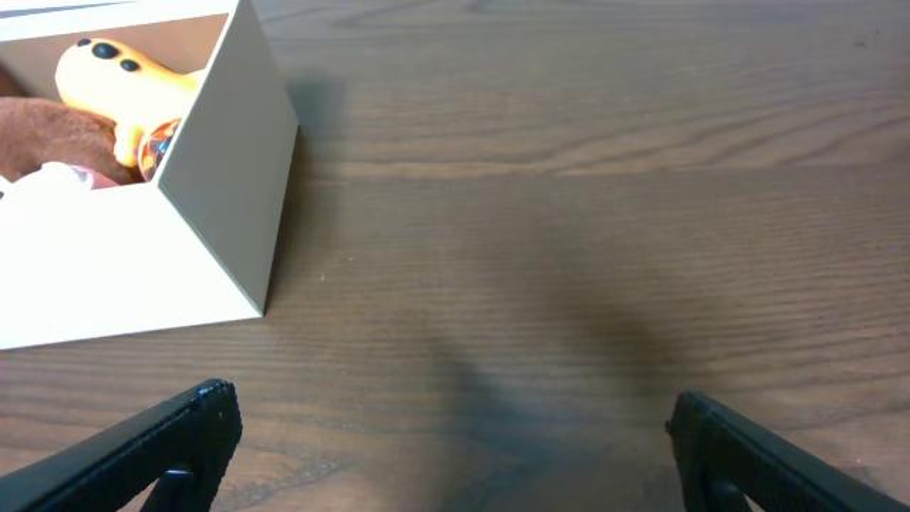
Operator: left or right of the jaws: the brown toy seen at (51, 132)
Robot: Horizontally, the brown toy seen at (51, 132) is offset from the gripper to the left.
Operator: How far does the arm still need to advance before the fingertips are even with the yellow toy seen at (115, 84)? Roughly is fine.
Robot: The fingertips would draw even with the yellow toy seen at (115, 84) after a forward move of 22 centimeters.
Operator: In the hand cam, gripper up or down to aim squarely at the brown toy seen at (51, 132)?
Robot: To be aimed dead at the brown toy seen at (51, 132), I should move in my camera view up.
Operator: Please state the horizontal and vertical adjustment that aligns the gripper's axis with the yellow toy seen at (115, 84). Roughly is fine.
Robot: Aiming the tool tip at the yellow toy seen at (115, 84) without moving forward requires 21 centimeters left and 5 centimeters up.
